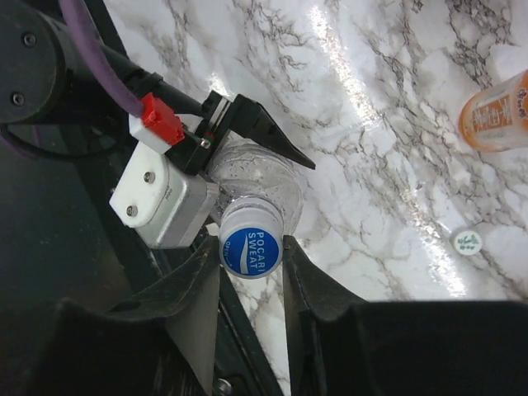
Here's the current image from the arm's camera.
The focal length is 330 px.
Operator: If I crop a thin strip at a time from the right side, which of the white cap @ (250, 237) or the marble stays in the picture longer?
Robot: The white cap
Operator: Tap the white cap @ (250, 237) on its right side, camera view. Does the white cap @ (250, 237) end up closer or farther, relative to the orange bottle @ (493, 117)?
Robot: Farther
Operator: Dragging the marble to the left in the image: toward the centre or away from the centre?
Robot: Toward the centre
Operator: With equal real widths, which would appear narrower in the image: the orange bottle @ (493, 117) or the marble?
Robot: The marble
